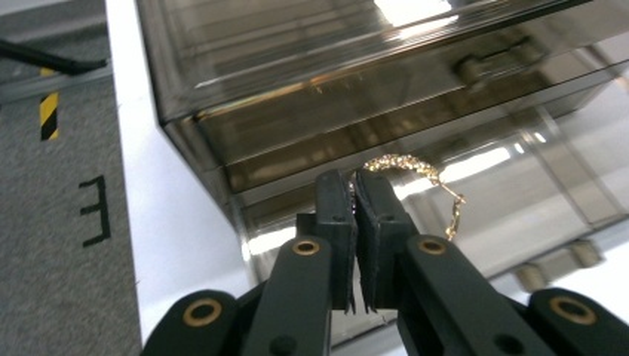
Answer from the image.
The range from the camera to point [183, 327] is 2.1 in.
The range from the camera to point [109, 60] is 43.1 in.
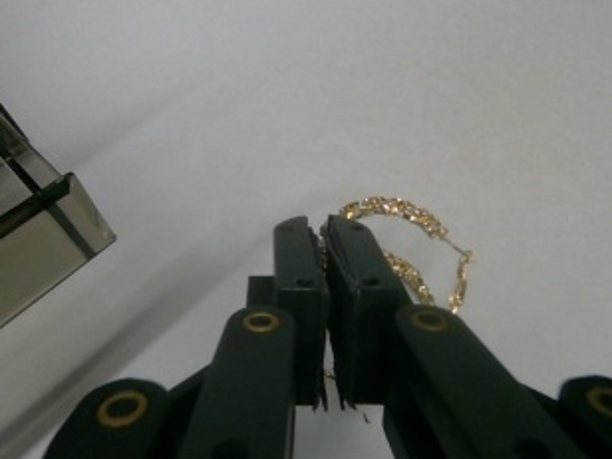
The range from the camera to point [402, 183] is 6.0 in.
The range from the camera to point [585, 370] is 5.1 in.
